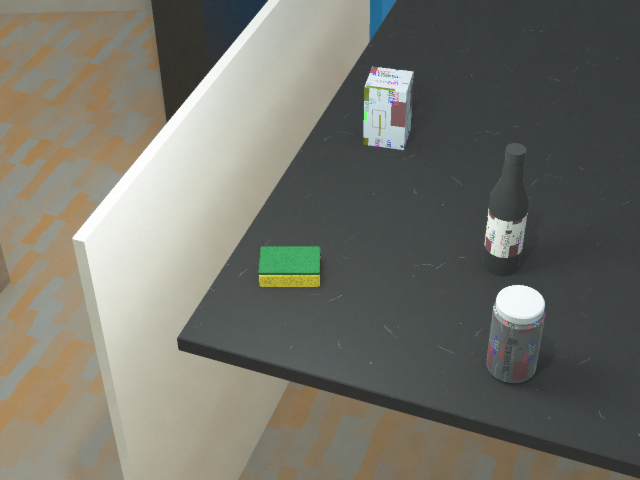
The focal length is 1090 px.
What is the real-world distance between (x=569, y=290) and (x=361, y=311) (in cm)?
33.3

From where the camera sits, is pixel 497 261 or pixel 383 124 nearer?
pixel 497 261

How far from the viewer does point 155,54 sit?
3963mm

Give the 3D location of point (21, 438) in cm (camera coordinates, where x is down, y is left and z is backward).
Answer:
(48.1, 72.3, -265.3)

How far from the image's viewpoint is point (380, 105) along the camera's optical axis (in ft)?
6.43

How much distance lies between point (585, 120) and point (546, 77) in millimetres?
158

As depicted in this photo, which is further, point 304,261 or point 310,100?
point 310,100

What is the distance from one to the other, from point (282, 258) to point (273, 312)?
9.5 centimetres

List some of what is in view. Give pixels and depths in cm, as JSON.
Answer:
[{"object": "box", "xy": [387, 108], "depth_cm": 196.2}, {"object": "sponge", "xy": [289, 267], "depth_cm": 173.1}]

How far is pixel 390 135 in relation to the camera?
1999 mm

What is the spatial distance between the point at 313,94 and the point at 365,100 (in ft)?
1.60

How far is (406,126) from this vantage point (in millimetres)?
1998

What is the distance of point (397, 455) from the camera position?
260.0cm

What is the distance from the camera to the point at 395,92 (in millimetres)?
1935

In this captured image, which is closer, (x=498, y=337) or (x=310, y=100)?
(x=498, y=337)

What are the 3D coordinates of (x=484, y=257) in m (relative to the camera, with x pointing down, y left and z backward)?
(0.028, -0.265, -1.762)

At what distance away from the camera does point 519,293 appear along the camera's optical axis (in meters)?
1.53

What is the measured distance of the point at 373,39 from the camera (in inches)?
90.87
